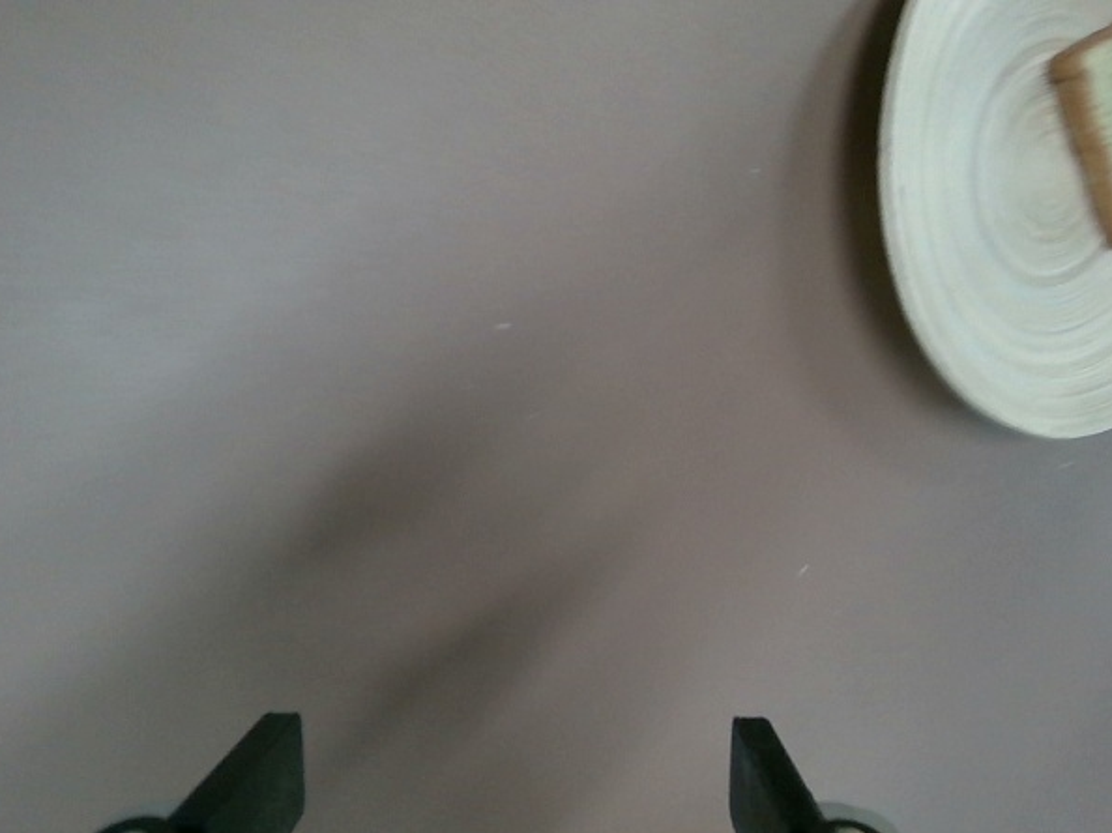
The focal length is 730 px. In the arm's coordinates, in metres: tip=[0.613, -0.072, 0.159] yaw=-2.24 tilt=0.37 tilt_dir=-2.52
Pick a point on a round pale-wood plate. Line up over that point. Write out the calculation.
Round pale-wood plate: at (1032, 317)
Where the gripper would land: (411, 539)
Error right in the image ≈ 0.347 m
Error up in the image ≈ 0.087 m
Image right, in the arm's axes = (cos(yaw), sin(yaw)) = (cos(-2.24), sin(-2.24)) = (-0.620, -0.784)
Image up, in the arm's axes = (-sin(yaw), cos(yaw)) = (0.784, -0.620)
Move = error right · image right + error up · image up = 0.347 · (-0.620, -0.784) + 0.087 · (0.784, -0.620) = (-0.147, -0.326) m
Target = tip + move = (0.613, -0.072) + (-0.147, -0.326) = (0.466, -0.398) m
Distance to move = √((-0.147)² + (-0.326)²) = 0.358 m
Lined up already (within 0.02 m)? 0.358 ≥ 0.02, so no
